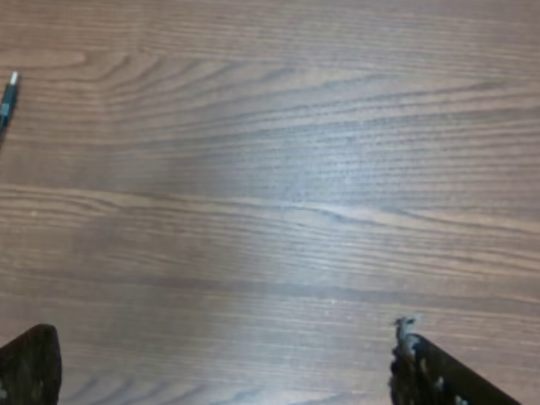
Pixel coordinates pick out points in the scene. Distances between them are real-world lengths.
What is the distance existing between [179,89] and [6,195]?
18.0 centimetres

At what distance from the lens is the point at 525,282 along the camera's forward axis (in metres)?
0.448

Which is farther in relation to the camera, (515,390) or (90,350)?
(515,390)

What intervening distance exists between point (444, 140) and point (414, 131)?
0.028 m

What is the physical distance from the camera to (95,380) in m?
0.421

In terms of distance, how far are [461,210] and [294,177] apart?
15.0cm

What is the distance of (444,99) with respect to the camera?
0.443m

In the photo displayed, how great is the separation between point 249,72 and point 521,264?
0.294 m

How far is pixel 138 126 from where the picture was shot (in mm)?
423

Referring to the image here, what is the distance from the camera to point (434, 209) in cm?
44.2

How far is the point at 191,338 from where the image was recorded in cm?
42.7

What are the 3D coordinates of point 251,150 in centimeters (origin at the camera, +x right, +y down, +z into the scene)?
(-1.7, -4.6, 43.0)

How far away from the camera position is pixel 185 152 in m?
0.426

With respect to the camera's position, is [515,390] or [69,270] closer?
[69,270]

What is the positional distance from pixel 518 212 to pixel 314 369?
0.228m

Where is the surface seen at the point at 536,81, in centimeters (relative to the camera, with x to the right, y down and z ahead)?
(23.8, -10.9, 44.9)

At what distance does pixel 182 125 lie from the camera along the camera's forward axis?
1.396 feet

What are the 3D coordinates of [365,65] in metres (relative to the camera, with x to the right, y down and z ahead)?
(0.084, -0.123, 0.438)

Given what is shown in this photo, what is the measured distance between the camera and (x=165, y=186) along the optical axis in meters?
0.425

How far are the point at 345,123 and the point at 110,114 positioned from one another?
209 mm
